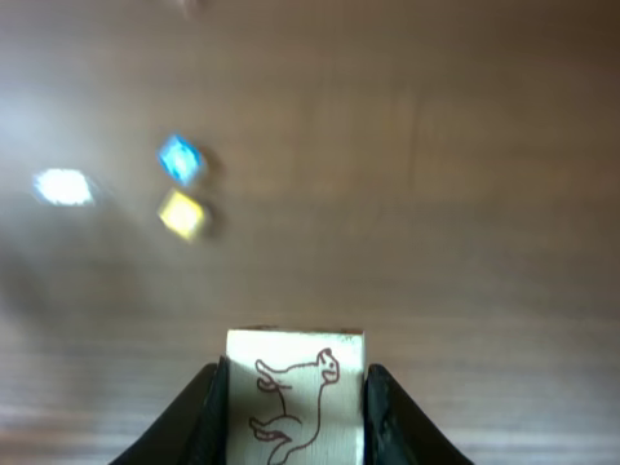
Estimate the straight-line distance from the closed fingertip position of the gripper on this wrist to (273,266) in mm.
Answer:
320

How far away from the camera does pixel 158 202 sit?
1.363ft

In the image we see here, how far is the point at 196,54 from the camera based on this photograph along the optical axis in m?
0.420

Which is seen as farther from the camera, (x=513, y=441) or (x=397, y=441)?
(x=513, y=441)

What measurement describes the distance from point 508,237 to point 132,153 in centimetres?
38.3

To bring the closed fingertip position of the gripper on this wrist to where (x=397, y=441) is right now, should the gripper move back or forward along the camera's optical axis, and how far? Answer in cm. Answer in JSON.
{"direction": "back", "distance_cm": 3.0}

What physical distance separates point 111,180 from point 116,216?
1.46 inches

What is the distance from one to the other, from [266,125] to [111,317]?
0.809 ft

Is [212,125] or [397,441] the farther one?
[212,125]

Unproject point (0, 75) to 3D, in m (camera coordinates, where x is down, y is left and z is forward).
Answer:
(-0.163, 0.321, 0.420)

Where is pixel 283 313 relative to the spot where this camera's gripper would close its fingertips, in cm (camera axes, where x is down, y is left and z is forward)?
(4.5, 2.3, 31.7)

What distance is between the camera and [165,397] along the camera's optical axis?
0.409 metres

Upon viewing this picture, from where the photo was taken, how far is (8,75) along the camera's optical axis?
42.0 cm

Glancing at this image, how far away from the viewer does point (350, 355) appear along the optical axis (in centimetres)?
8.7

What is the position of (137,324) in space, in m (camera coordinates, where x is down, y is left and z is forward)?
(0.092, 0.172, 0.412)

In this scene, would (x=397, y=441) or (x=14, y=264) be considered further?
(x=14, y=264)

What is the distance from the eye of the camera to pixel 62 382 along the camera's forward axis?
0.410 metres

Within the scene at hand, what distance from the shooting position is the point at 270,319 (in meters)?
0.412

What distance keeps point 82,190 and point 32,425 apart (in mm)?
242

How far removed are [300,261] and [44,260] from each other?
0.260 meters

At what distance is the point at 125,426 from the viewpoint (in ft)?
1.340

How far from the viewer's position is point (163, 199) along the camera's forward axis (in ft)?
1.363

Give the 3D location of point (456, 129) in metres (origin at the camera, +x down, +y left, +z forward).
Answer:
(-0.102, -0.145, 0.418)

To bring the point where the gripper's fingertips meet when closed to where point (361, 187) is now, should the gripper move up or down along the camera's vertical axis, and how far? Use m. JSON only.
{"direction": "up", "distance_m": 0.079}

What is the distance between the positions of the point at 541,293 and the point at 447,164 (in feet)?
0.509
